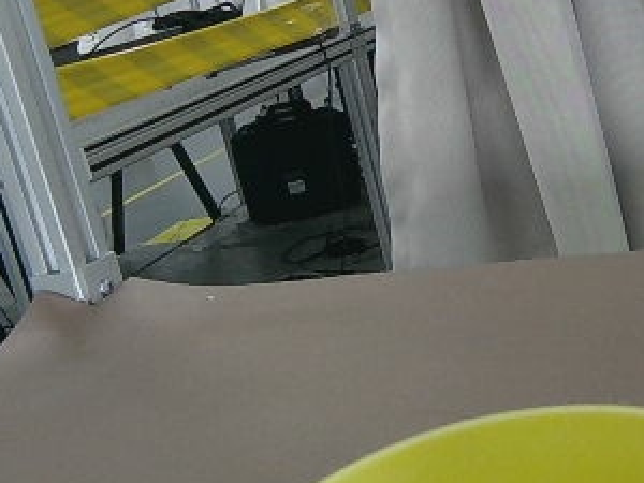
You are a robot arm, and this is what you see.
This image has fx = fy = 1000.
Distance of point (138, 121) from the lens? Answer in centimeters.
Roughly 167.6 cm
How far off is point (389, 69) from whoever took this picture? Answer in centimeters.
Roughly 101.9 cm
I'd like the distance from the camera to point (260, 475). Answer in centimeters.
Roughly 34.2 cm
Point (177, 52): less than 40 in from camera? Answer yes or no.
No
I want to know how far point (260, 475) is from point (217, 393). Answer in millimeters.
Roughly 78 mm
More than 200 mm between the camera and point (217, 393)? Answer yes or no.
Yes
